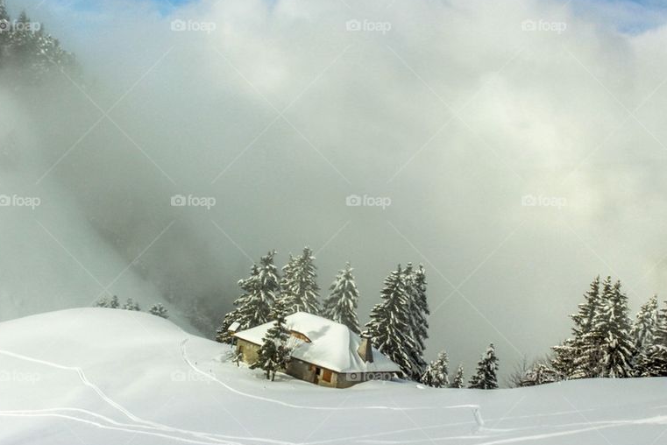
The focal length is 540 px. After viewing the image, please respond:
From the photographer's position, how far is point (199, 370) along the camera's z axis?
34.7 metres

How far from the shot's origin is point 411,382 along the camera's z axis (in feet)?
140

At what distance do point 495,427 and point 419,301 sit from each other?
32.0 metres

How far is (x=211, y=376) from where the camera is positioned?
111 feet

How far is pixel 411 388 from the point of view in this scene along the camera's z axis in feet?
102

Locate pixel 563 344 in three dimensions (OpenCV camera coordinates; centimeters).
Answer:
(2034, 1087, 4708)

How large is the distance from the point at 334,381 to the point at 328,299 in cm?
1601

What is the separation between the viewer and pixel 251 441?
19.3 metres

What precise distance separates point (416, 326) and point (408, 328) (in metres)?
1.93

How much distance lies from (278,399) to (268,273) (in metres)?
24.6

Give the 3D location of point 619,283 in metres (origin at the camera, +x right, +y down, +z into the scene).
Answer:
(22.04, 4.73, 40.84)

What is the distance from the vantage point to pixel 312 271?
182 ft

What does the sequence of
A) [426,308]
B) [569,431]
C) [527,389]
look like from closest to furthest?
1. [569,431]
2. [527,389]
3. [426,308]

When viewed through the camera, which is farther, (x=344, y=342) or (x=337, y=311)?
(x=337, y=311)

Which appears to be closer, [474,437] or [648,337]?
[474,437]

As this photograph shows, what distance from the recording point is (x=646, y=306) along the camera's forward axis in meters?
52.3

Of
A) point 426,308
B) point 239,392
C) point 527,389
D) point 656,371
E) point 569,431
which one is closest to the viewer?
point 569,431

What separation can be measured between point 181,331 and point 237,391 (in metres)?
25.5

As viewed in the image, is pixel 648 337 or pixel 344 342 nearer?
pixel 344 342

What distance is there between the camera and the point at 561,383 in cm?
2324

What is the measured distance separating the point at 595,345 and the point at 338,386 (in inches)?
807

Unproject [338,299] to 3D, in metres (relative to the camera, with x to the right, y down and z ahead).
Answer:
(0.53, 7.58, 52.92)

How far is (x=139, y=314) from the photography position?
53739 millimetres
